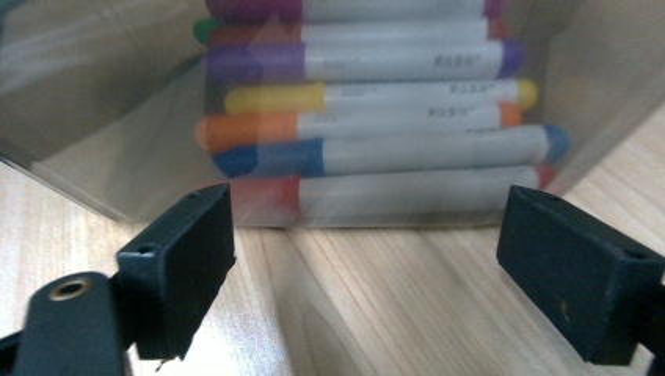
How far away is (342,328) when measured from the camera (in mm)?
113

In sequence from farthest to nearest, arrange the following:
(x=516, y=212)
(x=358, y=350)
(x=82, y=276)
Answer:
(x=358, y=350) > (x=516, y=212) > (x=82, y=276)

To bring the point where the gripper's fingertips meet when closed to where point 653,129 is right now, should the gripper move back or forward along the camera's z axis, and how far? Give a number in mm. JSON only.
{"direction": "forward", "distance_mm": 30}

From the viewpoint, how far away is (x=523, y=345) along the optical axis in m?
0.103

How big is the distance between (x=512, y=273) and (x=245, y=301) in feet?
0.286

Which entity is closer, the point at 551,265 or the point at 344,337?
the point at 551,265

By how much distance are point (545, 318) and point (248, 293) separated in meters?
0.099

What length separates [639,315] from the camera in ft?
0.201

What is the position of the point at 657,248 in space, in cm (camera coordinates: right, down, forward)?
(11.0, 2.1, 11.4)

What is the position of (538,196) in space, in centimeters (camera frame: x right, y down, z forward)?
(5.1, 0.2, 8.4)

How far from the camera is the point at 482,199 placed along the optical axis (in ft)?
0.390

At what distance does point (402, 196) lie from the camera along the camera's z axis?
4.80 inches

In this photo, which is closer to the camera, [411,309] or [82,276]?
[82,276]

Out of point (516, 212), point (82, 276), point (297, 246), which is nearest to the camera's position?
point (82, 276)

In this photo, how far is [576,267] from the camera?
0.224ft

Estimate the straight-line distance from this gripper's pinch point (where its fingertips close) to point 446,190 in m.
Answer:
0.033

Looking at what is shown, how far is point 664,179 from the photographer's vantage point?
0.128m

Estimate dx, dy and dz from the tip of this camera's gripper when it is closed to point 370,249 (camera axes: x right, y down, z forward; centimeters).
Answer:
(0.6, 1.7, 1.5)

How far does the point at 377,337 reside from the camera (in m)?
0.110

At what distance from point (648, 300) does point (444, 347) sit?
2.29 inches

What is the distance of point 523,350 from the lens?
102 mm

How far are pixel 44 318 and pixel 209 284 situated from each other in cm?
3.1

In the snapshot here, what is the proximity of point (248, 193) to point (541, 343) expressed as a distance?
0.344 ft

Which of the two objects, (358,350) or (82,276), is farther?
(358,350)

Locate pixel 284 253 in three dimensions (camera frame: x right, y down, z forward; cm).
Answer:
(-1.8, 2.5, 13.1)

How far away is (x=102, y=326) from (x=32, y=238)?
0.138 meters

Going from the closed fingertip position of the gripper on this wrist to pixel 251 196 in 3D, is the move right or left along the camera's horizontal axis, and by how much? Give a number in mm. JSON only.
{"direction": "left", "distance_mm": 38}
